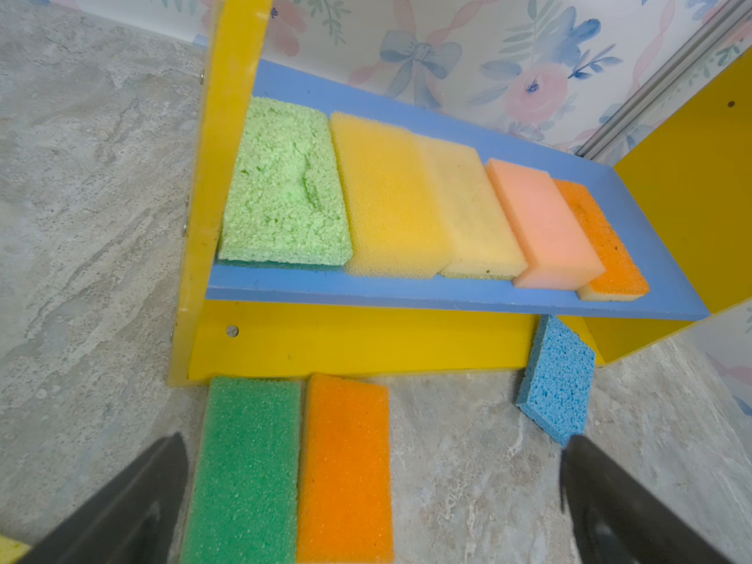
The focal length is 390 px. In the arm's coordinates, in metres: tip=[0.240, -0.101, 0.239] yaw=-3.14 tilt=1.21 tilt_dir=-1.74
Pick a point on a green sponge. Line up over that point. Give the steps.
Green sponge: pixel (247, 478)
Going straight down, the gripper lands at: (228, 542)
Offset right in the picture ≈ 0.005 m
Offset up in the picture ≈ 0.033 m
Picture right, in the arm's axes = (cos(yaw), sin(yaw)) = (cos(-3.14), sin(-3.14)) = (-1.000, -0.002)
Picture up, in the arm's axes = (-sin(yaw), cos(yaw)) = (0.002, -1.000)
Move = offset right × picture right + offset up × picture up = 0.005 × (-1.000, -0.002) + 0.033 × (0.002, -1.000) = (-0.005, -0.033) m
Goal = tip + move = (0.240, -0.101) + (-0.005, -0.033) = (0.235, -0.134) m
Length of the move = √((-0.005)² + (-0.033)²) = 0.033 m
Lined up before the move (within 0.02 m)? 0.033 ≥ 0.02, so no
